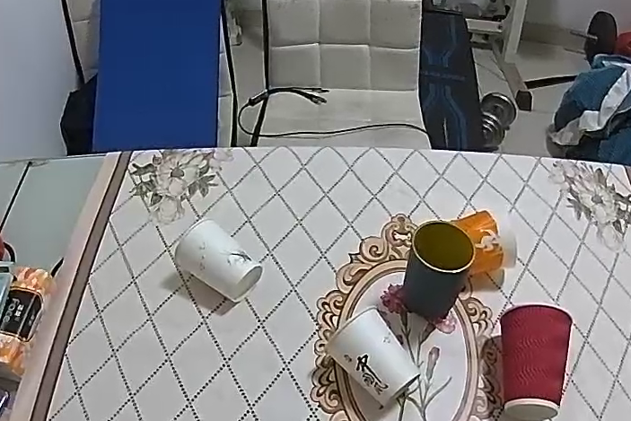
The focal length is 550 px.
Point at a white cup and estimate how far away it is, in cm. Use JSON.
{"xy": [205, 252], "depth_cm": 63.6}
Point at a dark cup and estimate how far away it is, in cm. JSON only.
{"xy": [439, 260], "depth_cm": 58.5}
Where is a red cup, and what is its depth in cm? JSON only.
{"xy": [534, 328], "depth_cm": 52.5}
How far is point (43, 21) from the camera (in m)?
1.116
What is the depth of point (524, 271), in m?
0.654
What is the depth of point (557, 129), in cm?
174.8
